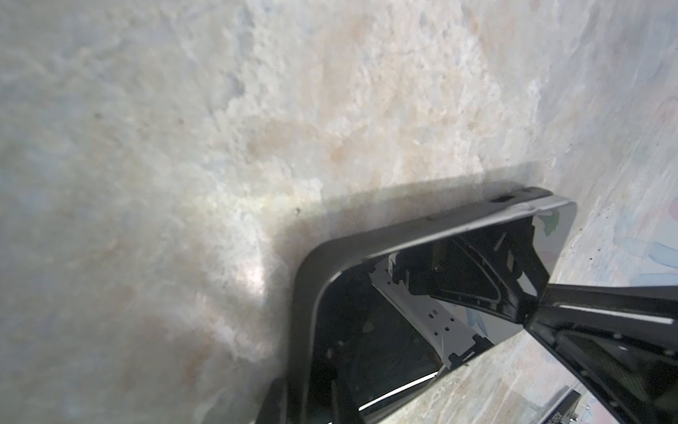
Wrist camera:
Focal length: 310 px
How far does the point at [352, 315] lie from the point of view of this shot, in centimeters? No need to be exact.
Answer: around 9 centimeters
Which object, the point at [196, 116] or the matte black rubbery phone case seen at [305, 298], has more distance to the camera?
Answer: the matte black rubbery phone case seen at [305, 298]
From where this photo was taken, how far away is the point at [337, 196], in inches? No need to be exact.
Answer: around 3 inches
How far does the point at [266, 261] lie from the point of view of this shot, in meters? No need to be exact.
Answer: around 0.08 meters
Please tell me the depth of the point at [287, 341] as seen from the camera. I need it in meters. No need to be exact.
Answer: around 0.09 meters
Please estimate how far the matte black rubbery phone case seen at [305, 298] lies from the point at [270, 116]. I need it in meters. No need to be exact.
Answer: around 0.04 meters
